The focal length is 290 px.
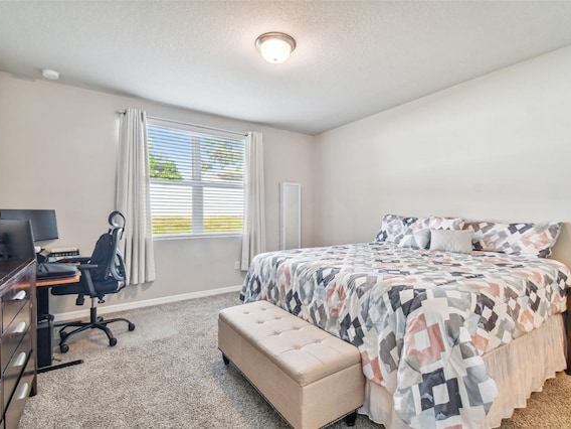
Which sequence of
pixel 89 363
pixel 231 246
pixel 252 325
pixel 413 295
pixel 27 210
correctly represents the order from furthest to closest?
1. pixel 231 246
2. pixel 27 210
3. pixel 89 363
4. pixel 252 325
5. pixel 413 295

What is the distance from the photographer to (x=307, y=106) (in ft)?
12.7

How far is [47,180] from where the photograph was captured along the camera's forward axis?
3.19 m

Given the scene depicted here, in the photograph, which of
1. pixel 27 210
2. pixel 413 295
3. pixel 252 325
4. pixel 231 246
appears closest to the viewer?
pixel 413 295

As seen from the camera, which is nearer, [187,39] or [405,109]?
[187,39]

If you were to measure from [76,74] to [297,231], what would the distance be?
11.7 feet

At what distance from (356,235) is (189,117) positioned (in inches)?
116

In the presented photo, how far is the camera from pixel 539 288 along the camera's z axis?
1.89m

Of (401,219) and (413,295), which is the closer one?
(413,295)

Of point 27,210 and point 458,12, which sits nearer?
point 458,12

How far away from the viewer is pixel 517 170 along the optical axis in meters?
2.80

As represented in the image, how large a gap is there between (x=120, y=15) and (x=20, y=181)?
2.11 m

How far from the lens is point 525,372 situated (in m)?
1.71

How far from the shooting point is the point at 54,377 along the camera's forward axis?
6.97ft

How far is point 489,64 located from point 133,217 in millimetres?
4140

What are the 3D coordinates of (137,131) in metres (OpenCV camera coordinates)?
(-1.80, -1.01, 3.60)

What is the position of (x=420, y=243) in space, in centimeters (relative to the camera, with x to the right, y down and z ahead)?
(141, 30, 303)

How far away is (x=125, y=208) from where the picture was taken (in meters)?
3.50

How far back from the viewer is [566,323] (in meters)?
2.20

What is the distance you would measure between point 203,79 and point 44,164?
75.8 inches

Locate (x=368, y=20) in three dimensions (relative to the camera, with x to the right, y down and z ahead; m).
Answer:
(0.61, -1.43, 2.16)

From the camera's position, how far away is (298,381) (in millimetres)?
1400

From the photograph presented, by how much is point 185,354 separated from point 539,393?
2.52 metres
